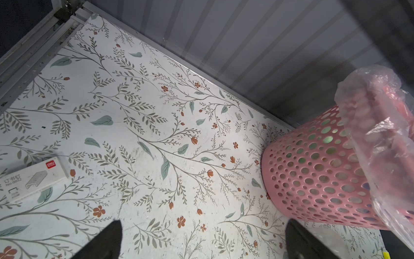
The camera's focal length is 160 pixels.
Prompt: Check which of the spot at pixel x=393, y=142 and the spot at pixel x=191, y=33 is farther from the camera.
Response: The spot at pixel x=191, y=33.

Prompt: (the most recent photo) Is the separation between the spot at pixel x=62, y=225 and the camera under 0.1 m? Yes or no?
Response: No.

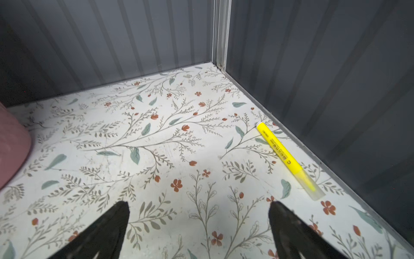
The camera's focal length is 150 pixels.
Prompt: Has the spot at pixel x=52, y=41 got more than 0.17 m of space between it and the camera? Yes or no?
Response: Yes.

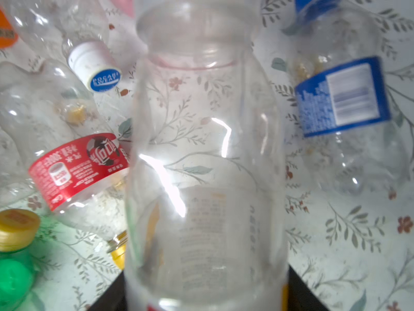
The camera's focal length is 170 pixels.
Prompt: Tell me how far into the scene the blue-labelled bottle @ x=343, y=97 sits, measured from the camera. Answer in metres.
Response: Around 0.114 m.

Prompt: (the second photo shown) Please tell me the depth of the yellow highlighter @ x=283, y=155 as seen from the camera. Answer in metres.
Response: Around 0.220 m.

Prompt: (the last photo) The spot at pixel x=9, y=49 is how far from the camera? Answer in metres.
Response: Around 0.175 m.

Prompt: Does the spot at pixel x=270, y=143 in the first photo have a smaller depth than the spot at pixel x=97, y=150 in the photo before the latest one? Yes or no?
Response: No.

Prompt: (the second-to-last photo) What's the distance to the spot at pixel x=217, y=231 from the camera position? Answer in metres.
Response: Around 0.170 m.

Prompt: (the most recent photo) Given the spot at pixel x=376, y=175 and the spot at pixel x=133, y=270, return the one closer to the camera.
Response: The spot at pixel x=133, y=270.

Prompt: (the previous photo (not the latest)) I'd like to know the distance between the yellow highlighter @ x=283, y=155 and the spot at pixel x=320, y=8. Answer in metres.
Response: Around 0.206 m.

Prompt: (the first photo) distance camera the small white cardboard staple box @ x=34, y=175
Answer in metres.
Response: Around 0.197 m.

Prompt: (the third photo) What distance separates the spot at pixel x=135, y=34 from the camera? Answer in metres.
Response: Around 0.171 m.

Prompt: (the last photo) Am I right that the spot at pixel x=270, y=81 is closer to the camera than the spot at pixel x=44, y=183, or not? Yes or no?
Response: No.

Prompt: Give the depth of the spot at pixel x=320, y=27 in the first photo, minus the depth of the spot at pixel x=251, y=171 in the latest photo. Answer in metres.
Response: 0.191 m.

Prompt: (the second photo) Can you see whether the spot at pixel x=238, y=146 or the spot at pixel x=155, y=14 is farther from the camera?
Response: The spot at pixel x=155, y=14.

